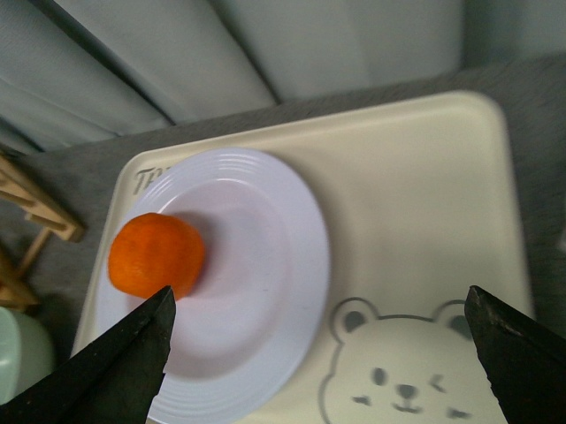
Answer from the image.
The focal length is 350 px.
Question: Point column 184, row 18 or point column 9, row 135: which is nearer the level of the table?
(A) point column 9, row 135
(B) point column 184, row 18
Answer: A

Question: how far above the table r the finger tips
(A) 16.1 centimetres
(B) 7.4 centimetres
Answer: A

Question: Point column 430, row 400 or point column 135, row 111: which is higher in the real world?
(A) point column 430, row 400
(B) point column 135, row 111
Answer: B

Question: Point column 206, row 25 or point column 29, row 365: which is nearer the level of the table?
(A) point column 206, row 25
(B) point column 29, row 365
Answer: B

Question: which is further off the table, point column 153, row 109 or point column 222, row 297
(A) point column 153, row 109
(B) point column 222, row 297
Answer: A

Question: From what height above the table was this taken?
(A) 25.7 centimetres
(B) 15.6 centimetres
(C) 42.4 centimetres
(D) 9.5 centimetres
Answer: A

